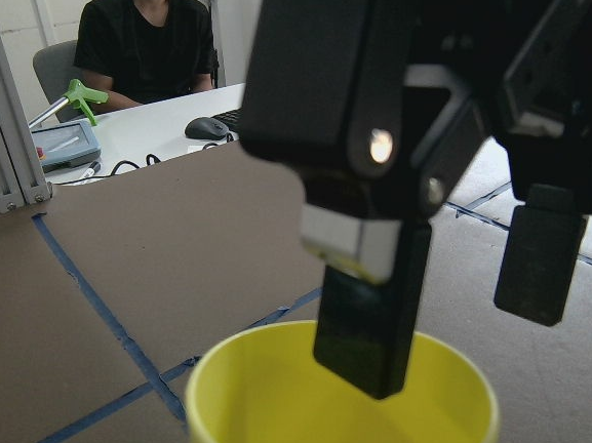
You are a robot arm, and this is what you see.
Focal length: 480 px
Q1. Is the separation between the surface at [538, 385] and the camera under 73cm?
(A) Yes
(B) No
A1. (A)

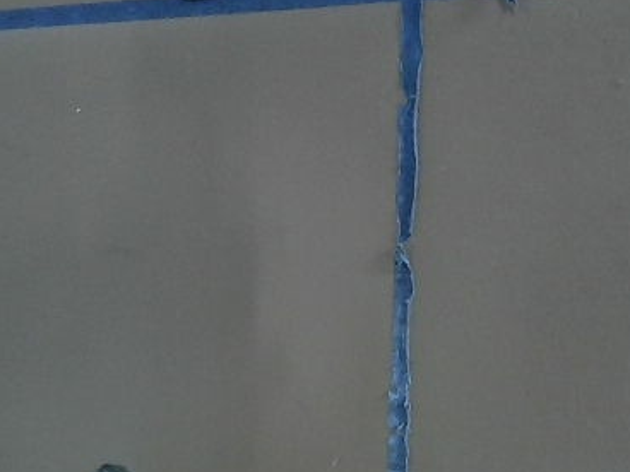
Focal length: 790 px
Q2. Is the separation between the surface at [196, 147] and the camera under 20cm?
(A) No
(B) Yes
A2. (A)

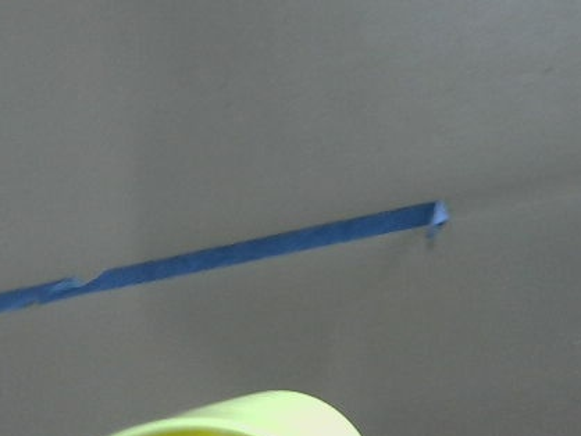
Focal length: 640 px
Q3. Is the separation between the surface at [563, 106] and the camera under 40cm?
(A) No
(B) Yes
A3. (B)

